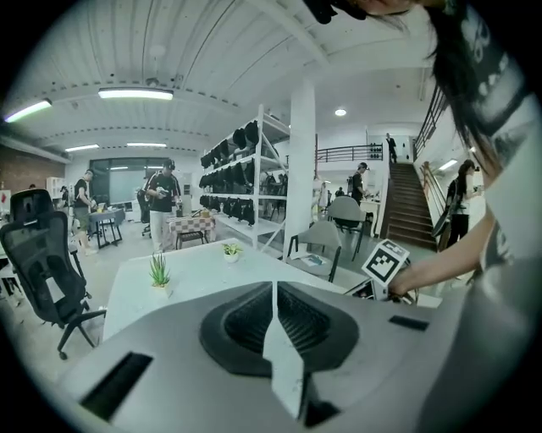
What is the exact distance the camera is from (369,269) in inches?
8.54

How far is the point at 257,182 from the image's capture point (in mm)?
1268

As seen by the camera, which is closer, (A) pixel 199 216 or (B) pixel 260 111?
(B) pixel 260 111

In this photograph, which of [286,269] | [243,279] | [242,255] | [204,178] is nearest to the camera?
[243,279]

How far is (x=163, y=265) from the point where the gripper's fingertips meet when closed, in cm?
36.5

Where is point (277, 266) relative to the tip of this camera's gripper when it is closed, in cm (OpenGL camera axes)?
(1.4, -15.1, -40.3)

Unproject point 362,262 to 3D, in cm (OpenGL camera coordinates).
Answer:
(126.9, -62.5, -151.4)

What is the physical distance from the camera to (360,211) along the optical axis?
53.06 inches

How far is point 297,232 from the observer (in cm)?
155.5

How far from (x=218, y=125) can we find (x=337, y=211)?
3.792 m

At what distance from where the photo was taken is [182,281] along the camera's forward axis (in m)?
0.356

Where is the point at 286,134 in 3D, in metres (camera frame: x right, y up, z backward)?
(0.189, 1.101, -1.483)

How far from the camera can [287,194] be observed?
1.578 metres

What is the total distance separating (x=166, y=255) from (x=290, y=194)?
1365 millimetres

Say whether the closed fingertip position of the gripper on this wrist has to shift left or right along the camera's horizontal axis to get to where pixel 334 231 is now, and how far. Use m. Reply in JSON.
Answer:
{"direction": "right", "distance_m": 0.657}

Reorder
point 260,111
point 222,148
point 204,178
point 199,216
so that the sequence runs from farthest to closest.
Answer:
point 204,178 > point 199,216 > point 222,148 > point 260,111

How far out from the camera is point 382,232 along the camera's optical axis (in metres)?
2.268

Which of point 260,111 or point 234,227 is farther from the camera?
point 234,227

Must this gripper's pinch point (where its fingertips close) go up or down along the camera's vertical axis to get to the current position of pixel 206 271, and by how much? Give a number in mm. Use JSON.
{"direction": "down", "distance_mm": 151}

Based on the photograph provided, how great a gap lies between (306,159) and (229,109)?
2123 mm

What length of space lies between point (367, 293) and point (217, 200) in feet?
7.137

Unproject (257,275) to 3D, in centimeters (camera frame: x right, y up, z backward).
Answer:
(-5.3, -21.3, -44.7)

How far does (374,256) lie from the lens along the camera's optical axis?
0.216 metres

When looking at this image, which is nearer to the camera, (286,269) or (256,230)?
(286,269)

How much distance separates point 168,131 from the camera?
2763 millimetres

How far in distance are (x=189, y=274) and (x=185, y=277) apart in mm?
23

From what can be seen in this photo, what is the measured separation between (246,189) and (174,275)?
176.3 cm
